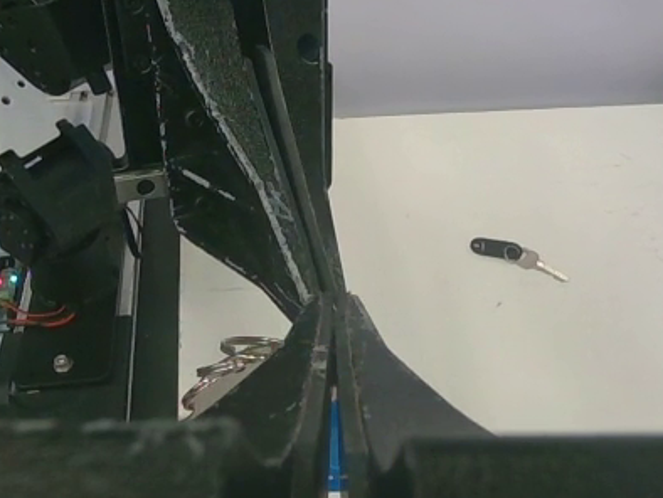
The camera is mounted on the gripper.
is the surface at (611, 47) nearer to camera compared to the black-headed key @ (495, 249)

no

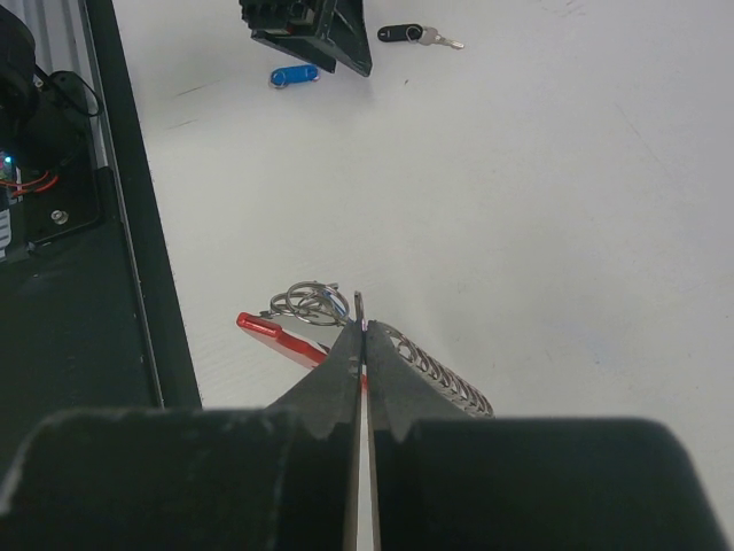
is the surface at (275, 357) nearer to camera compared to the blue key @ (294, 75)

yes

